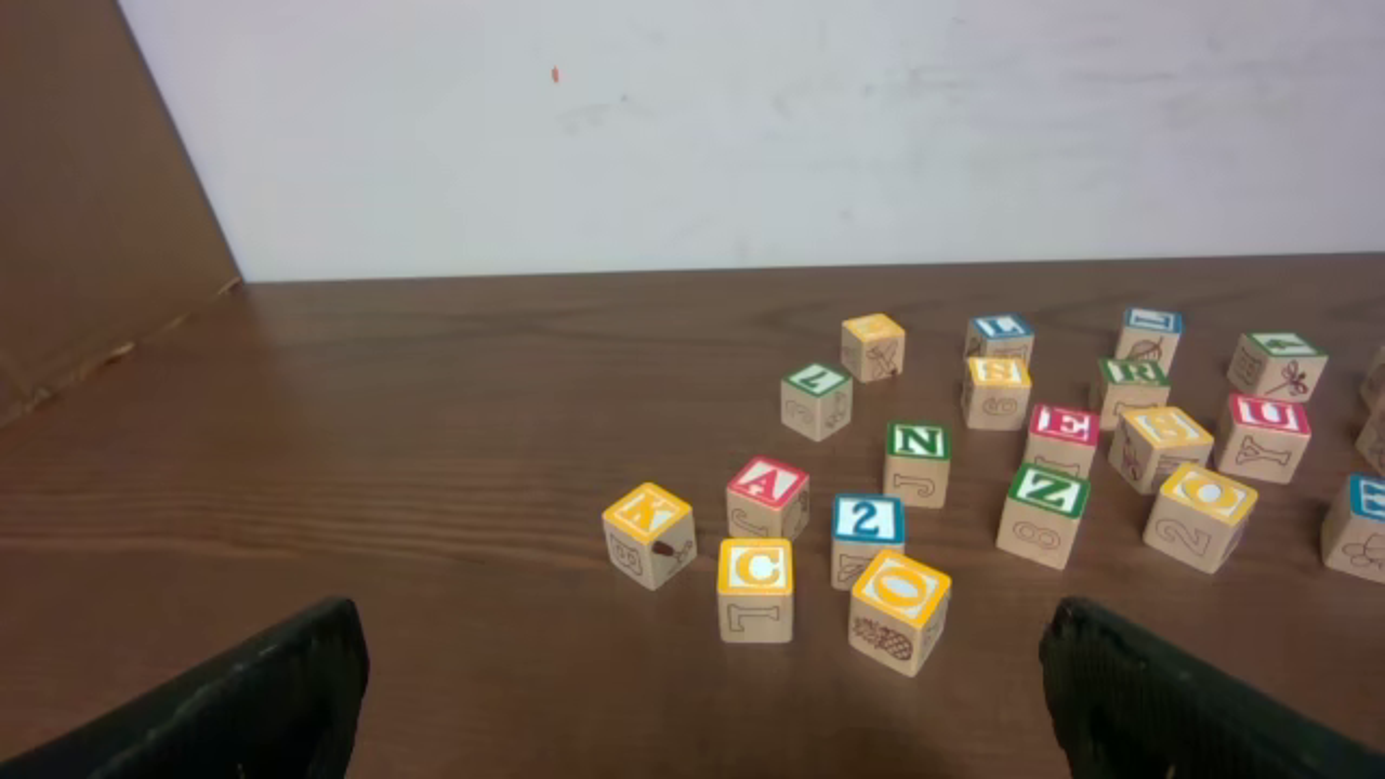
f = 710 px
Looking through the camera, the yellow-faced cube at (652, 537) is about 11.8 in away.
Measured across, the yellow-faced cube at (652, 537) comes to 1.8 in.
